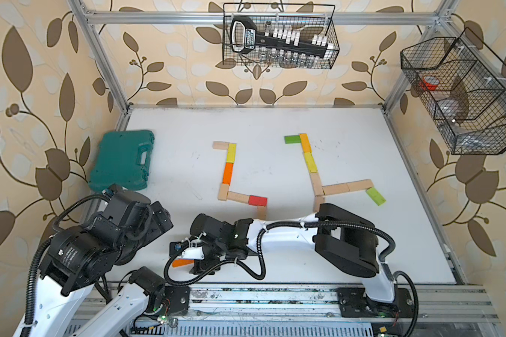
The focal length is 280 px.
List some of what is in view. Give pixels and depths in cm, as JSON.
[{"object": "orange-yellow block", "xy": [304, 139], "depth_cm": 110.1}, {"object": "orange block upright", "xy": [227, 177], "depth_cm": 99.8}, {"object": "wooden block", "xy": [334, 188], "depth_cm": 96.6}, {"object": "wooden block upright", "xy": [361, 185], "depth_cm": 97.8}]
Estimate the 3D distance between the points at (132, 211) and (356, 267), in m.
0.39
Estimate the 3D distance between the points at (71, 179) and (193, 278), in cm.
56.5
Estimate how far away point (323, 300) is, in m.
0.76
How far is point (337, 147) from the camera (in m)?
1.09
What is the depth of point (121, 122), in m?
1.24
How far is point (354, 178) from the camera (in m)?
1.00
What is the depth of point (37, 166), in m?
0.75
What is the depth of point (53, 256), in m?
0.40
